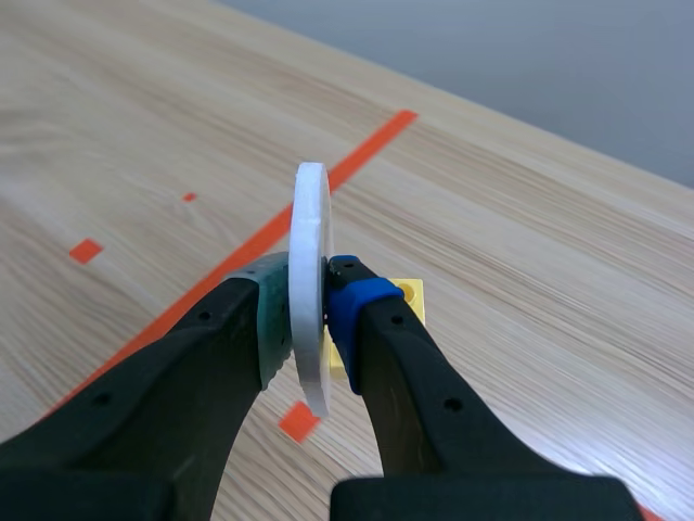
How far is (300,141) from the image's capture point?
0.419m

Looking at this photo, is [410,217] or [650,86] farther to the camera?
[650,86]

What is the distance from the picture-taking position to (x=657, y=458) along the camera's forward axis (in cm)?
25.0

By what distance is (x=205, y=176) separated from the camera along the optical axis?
382mm

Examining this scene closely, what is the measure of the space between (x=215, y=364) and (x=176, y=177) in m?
0.338

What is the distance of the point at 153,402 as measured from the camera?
6.5 cm

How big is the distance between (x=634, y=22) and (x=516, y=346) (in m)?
0.975

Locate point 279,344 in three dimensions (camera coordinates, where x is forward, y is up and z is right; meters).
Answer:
(0.116, -0.024, -0.020)

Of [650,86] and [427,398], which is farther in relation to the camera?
[650,86]

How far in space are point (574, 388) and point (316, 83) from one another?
0.404m

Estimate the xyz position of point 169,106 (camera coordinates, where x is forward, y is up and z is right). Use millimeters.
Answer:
(447, 161, -196)

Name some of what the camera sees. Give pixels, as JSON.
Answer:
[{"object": "small yellow square block", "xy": [411, 293]}]

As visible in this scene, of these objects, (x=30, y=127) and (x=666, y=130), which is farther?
(x=666, y=130)

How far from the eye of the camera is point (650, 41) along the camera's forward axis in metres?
0.935

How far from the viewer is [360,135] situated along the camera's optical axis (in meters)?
0.430

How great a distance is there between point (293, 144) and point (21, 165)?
247 millimetres

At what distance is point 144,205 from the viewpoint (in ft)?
1.170

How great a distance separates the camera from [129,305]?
297 mm
